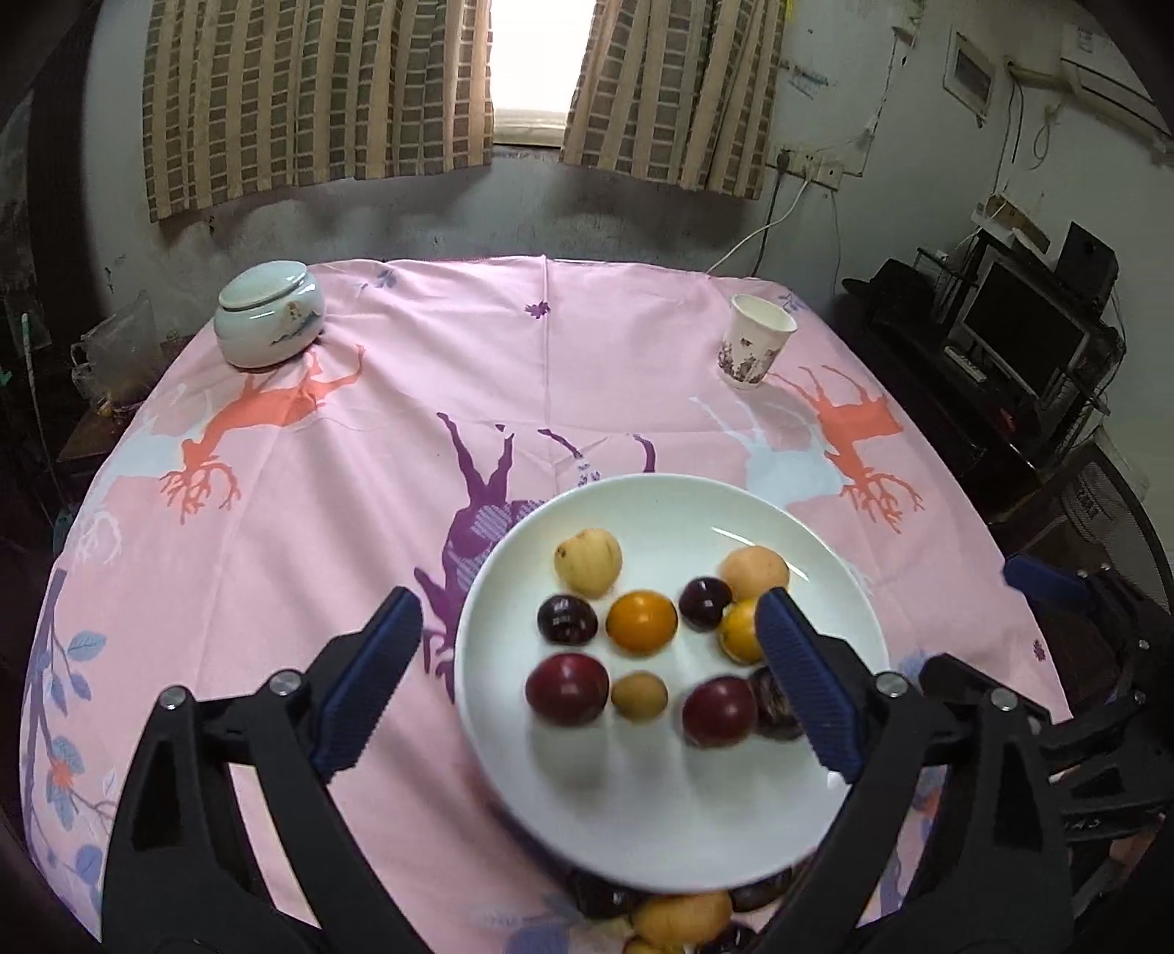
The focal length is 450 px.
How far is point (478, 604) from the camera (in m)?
0.224
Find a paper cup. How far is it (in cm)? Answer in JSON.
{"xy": [754, 351], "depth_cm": 41.9}
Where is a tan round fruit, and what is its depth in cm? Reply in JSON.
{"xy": [754, 571], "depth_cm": 25.8}
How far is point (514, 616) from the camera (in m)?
0.237
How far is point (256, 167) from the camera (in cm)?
66.2
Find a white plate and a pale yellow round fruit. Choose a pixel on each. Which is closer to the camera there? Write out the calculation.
White plate: pixel (734, 807), depth ≈ 18.0 cm
Pale yellow round fruit: pixel (588, 562), depth ≈ 24.5 cm
Compare the depths: 18.0 < 24.5
Closer: white plate
